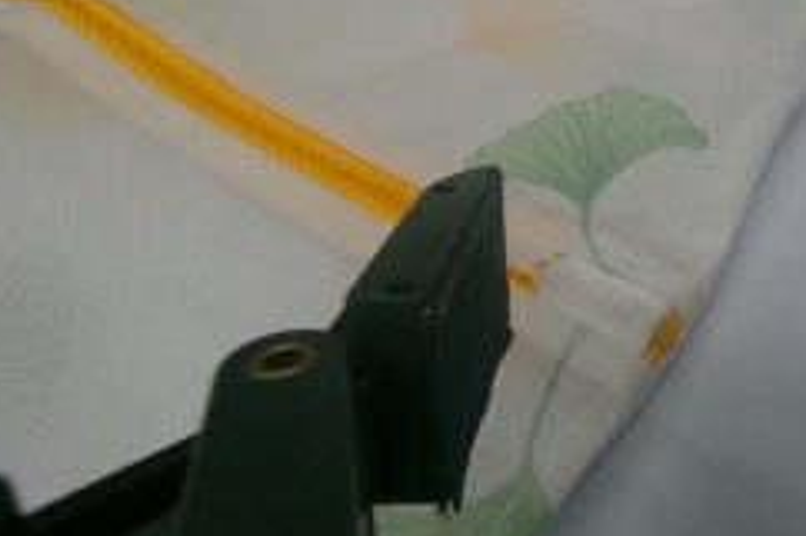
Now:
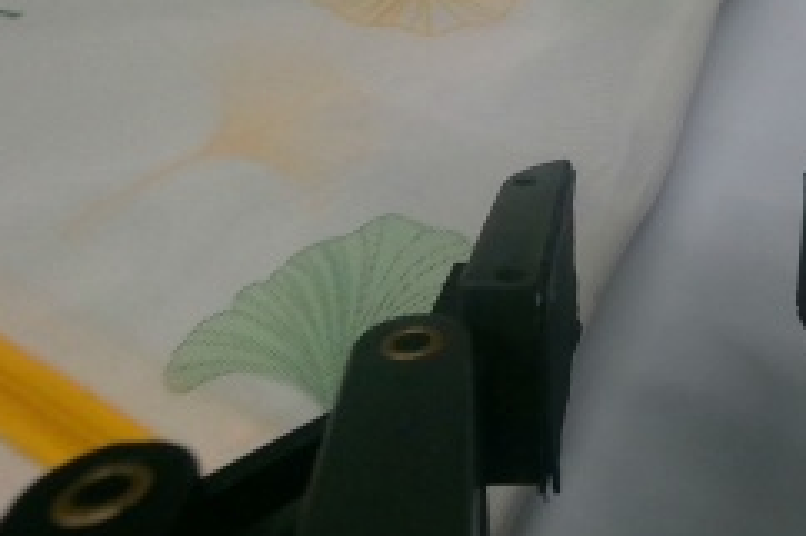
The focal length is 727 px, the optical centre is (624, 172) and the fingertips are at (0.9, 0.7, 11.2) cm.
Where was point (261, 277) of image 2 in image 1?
[521, 123]
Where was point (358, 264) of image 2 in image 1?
[596, 118]
